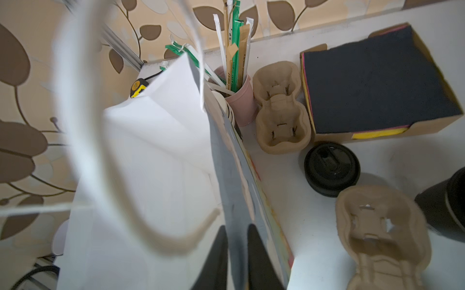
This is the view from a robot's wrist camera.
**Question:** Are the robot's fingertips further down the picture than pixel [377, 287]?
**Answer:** No.

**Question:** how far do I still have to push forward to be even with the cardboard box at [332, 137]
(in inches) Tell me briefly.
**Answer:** Roughly 8.7 in.

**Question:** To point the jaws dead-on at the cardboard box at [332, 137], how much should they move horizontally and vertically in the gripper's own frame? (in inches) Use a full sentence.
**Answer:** It's 7.2 in to the right and 1.7 in down in the gripper's frame.

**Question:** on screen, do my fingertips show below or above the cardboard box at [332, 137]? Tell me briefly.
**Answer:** In the picture, the fingertips are below the cardboard box at [332, 137].

